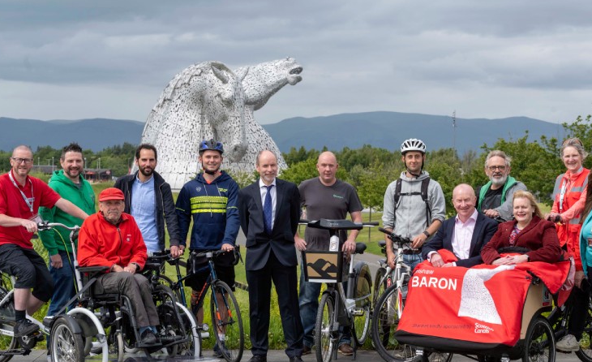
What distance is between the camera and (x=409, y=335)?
22.4 feet

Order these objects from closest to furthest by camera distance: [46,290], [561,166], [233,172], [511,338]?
[511,338]
[46,290]
[561,166]
[233,172]

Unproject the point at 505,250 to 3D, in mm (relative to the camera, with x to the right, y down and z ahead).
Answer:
(1805, 597, 7086)

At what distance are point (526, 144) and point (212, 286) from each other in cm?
2378

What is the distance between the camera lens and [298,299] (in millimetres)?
8087

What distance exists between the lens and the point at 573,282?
7318 millimetres

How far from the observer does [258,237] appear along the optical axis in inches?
307

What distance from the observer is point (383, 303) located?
7.81 metres

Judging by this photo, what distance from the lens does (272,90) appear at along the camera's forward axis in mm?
51670

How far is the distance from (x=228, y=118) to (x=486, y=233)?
3948 cm

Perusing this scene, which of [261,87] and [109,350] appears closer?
[109,350]

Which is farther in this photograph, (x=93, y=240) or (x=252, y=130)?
(x=252, y=130)

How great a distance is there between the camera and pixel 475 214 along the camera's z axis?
7506mm

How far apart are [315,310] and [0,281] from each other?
3075 millimetres

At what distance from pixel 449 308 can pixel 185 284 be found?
2.90m

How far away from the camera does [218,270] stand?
8.16m

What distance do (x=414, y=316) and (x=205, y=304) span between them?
2249 mm

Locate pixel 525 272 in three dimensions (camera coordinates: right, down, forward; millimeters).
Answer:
(1868, 741, 6680)

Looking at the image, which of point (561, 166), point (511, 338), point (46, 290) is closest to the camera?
point (511, 338)

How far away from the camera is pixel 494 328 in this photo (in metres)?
6.49

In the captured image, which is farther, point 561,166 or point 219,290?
point 561,166

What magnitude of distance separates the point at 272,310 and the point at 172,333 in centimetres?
308

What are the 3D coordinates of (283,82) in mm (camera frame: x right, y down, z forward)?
(-777, -6095, 51229)
